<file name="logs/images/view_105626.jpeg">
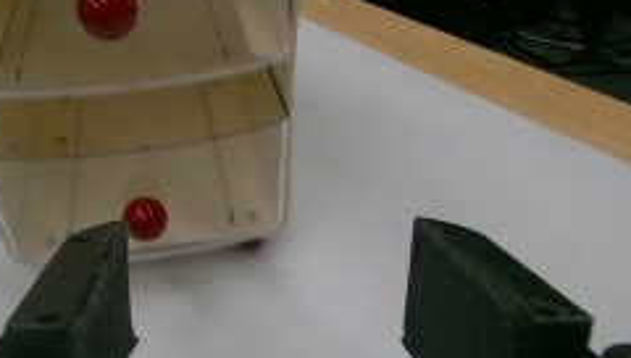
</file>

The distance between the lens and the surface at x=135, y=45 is 20 cm.
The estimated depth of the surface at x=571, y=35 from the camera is 207 cm.
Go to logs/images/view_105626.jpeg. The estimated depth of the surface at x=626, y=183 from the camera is 34 cm.
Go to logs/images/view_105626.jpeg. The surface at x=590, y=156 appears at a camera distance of 36 cm.
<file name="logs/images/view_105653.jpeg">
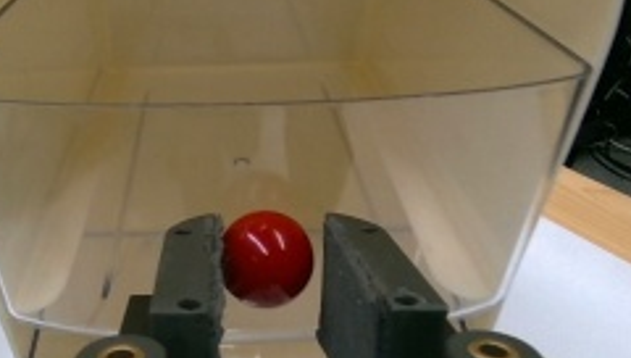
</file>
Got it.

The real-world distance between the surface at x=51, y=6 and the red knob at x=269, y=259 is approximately 14 cm.
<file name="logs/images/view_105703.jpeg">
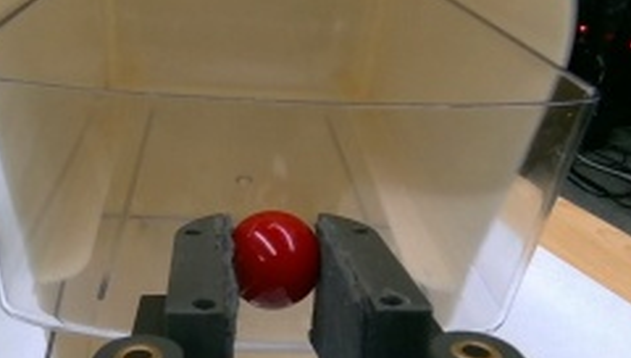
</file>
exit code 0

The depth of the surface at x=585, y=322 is 33 cm.
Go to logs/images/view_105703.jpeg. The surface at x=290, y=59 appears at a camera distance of 30 cm.
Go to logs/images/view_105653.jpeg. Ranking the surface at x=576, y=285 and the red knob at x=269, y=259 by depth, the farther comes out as the surface at x=576, y=285.
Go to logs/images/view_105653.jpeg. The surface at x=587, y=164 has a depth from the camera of 186 cm.
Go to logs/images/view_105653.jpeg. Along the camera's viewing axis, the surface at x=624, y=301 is 31 cm out.
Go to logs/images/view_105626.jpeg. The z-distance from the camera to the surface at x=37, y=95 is 18 cm.
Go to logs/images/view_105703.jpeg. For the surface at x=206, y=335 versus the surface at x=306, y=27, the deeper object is the surface at x=306, y=27.
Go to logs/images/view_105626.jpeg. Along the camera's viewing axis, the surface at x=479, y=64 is 48 cm out.
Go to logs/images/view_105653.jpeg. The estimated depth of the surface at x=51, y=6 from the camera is 18 cm.
